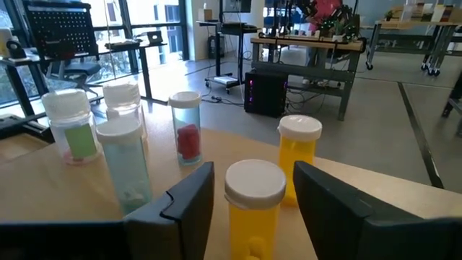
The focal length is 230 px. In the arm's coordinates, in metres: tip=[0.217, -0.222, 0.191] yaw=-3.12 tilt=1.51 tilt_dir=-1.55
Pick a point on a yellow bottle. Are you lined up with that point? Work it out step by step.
Yellow bottle: pixel (254, 178)
Where the gripper would land if it went straight down: (258, 169)
Gap right in the picture: about -0.002 m
Gap up in the picture: about -0.010 m
Picture right, in the arm's axes = (cos(yaw), sin(yaw)) = (cos(-3.12), sin(-3.12)) = (-1.000, -0.022)
Picture up, in the arm's axes = (-sin(yaw), cos(yaw)) = (0.022, -1.000)
Move = gap right * picture right + gap up * picture up = -0.002 * (-1.000, -0.022) + (-0.010) * (0.022, -1.000) = (0.002, 0.010) m
New position = tip + move = (0.217, -0.222) + (0.002, 0.010) = (0.219, -0.212) m
Distance to move = sqrt(0.002^2 + 0.010^2) = 0.010 m
Lined up (within 0.02 m)? 0.010 < 0.02, so yes
